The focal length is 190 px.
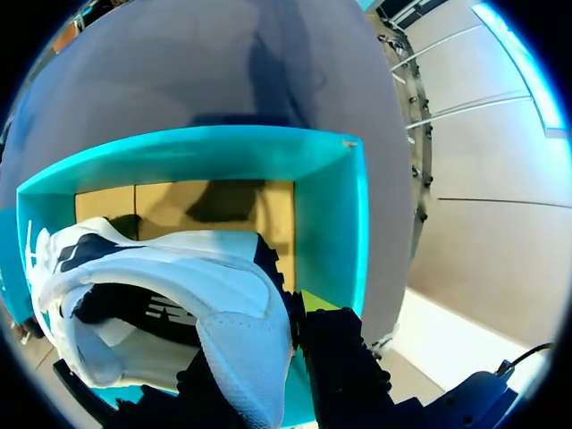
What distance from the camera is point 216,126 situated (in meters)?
0.088

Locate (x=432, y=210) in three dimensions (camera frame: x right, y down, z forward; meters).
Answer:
(1.167, -0.067, 1.162)

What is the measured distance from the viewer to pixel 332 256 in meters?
0.145

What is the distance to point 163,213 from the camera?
0.202 metres

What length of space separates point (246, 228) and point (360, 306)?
159mm

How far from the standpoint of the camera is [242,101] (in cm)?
21.8

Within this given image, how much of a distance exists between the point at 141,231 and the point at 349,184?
24.5cm

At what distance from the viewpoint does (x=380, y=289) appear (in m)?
0.293

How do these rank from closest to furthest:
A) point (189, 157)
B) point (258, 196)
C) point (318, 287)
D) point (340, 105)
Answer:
point (189, 157) < point (318, 287) < point (258, 196) < point (340, 105)

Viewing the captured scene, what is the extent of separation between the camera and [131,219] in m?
0.191

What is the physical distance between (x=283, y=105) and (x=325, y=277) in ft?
0.742

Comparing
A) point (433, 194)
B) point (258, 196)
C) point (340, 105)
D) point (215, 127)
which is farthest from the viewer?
point (433, 194)

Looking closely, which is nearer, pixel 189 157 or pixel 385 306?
pixel 189 157

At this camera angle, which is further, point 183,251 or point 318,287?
point 318,287

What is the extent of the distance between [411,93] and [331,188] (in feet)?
6.651

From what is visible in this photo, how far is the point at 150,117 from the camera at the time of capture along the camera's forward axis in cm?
18.8

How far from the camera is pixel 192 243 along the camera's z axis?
0.326 ft

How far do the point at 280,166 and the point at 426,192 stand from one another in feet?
5.323

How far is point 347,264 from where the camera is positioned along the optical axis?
12.4 cm

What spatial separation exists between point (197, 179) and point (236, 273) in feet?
0.527

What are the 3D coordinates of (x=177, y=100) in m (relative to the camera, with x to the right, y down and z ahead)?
(-0.150, -0.166, 0.196)

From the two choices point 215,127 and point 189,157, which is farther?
point 189,157

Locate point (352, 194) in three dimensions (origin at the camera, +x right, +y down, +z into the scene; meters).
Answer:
(0.043, -0.016, 0.114)
